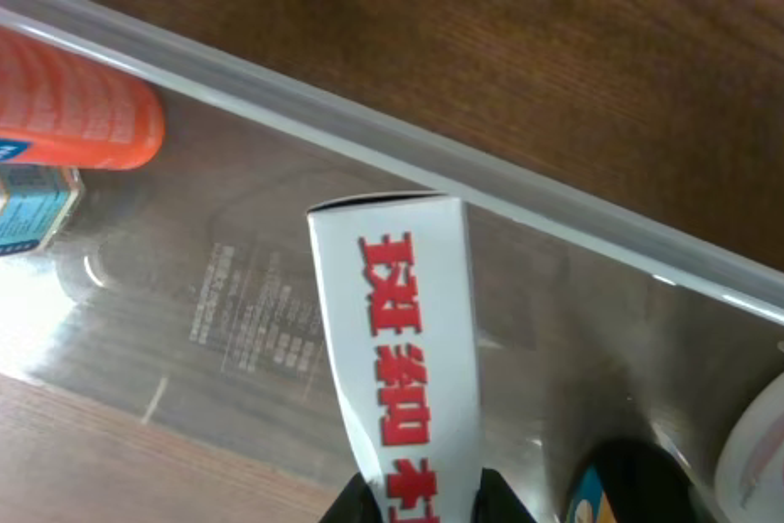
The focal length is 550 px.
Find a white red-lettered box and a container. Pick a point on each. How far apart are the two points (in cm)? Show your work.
White red-lettered box: at (388, 237), depth ≈ 7.8 cm
Container: at (5, 102), depth ≈ 9.9 cm
Offset across the image ≈ 7.7 cm
Depth offset = 9.9 - 7.8 = 2.1 cm
Total distance = sqrt(offset across the image^2 + depth offset^2) = sqrt(7.7^2 + 2.1^2) = 8.0 cm
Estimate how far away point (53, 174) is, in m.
0.146
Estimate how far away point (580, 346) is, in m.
0.176
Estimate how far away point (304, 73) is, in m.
0.157
